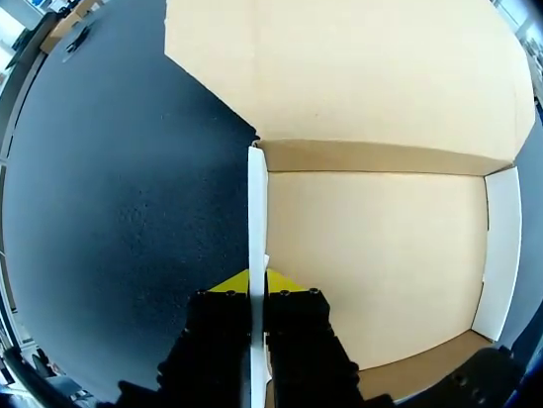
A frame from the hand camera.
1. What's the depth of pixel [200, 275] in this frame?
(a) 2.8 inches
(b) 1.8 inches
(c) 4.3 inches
(c)
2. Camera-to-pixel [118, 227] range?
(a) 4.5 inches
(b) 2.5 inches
(a)
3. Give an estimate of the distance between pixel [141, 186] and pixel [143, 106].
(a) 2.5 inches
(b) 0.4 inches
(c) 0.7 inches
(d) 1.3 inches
(a)
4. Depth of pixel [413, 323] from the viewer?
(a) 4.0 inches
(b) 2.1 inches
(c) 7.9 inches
(a)
